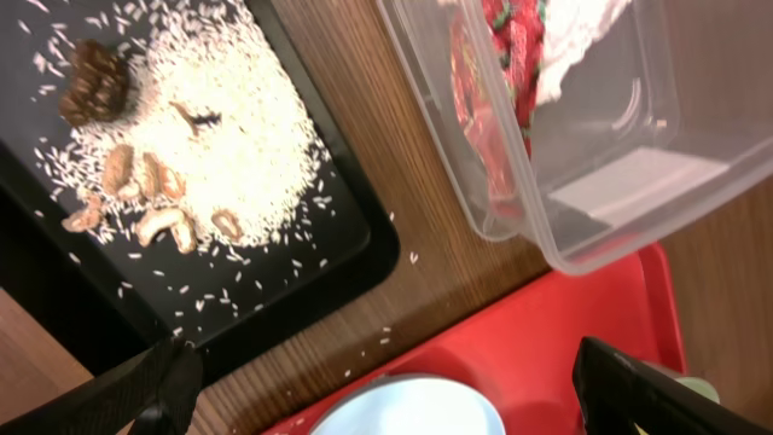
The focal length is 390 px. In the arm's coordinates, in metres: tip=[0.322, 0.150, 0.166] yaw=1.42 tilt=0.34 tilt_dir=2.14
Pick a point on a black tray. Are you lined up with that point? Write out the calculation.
Black tray: pixel (65, 291)
Spot straight below the gripper: (318, 208)
Offset right in the image ≈ -0.150 m
Offset up in the image ≈ -0.043 m
Image right, in the arm's axes = (cos(yaw), sin(yaw)) = (cos(1.42), sin(1.42)) = (0.150, 0.989)
Image up, in the arm's axes = (-sin(yaw), cos(yaw)) = (-0.989, 0.150)
Move = offset right × image right + offset up × image up = -0.150 × (0.150, 0.989) + (-0.043) × (-0.989, 0.150) = (0.020, -0.155) m
Goal = tip + move = (0.322, 0.150) + (0.020, -0.155) = (0.342, -0.005) m
Length of the move = √(0.020² + (-0.155)²) = 0.156 m
Lined up (within 0.02 m)? 0.156 ≥ 0.02, so no
